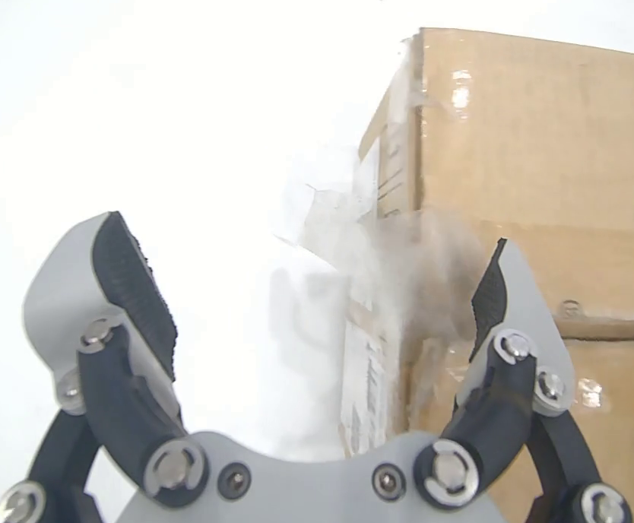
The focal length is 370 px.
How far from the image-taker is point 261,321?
0.304m

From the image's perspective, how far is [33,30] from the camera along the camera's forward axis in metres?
0.284

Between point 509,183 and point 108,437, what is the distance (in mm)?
155

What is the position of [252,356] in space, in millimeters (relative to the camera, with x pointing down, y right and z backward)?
(77, -52, -304)

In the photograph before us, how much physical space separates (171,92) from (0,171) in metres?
0.158

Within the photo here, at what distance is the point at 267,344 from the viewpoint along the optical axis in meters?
0.305

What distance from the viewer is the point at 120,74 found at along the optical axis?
11.40 inches

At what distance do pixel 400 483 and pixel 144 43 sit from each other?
1.176 feet

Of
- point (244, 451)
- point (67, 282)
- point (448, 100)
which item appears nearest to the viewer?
point (244, 451)

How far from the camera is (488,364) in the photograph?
0.273ft

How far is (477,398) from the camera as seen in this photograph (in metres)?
0.079

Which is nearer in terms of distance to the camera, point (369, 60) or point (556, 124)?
point (556, 124)

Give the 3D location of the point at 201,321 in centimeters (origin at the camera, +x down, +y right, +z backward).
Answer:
(4.8, -9.4, -30.1)

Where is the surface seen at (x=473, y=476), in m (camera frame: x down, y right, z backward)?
(0.034, 0.025, -0.060)

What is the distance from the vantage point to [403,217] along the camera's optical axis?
0.151 meters

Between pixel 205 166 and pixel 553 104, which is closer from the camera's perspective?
pixel 553 104

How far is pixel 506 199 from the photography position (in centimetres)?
14.5

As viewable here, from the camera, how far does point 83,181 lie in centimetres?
29.1

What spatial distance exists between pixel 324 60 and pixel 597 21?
0.882 ft

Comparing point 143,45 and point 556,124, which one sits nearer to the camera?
point 556,124

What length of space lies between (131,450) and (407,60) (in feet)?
0.536

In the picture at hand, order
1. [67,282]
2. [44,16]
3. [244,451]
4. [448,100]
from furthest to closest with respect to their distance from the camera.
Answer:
1. [44,16]
2. [448,100]
3. [67,282]
4. [244,451]
